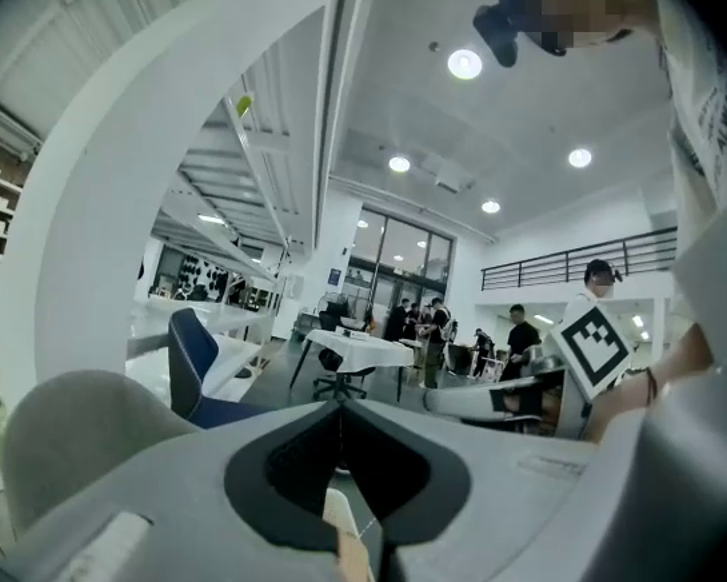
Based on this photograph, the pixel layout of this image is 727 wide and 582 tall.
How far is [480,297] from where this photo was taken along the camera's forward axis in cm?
648.6

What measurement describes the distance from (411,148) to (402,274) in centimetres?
351.5

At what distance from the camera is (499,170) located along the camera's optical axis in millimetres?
4322

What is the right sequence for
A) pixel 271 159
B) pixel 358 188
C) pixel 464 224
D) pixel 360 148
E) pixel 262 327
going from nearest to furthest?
pixel 271 159
pixel 262 327
pixel 360 148
pixel 358 188
pixel 464 224

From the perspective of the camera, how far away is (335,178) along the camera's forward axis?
17.925 ft

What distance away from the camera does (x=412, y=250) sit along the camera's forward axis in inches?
254.84

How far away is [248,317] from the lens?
5.126 feet

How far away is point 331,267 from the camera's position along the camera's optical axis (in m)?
5.512

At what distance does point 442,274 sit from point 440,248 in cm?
88.7

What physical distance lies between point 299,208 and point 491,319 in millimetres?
7007

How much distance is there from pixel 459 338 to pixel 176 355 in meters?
6.900

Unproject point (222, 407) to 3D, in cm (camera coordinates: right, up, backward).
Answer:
(-58.9, -49.3, -64.9)

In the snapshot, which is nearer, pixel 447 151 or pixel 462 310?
pixel 447 151

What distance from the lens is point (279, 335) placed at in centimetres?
466.2

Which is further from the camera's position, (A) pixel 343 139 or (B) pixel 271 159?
(A) pixel 343 139

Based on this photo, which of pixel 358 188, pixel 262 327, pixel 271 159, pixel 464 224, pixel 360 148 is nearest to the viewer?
pixel 271 159

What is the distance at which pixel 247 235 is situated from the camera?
2060 millimetres

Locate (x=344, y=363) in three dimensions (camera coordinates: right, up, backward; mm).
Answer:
(-154, -622, -1644)

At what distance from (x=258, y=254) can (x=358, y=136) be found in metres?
4.046

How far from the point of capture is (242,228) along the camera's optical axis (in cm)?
185.7

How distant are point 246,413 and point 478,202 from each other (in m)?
7.188

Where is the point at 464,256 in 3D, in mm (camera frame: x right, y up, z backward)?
(3476, 1181, -6586)

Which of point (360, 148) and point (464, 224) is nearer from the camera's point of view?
point (360, 148)
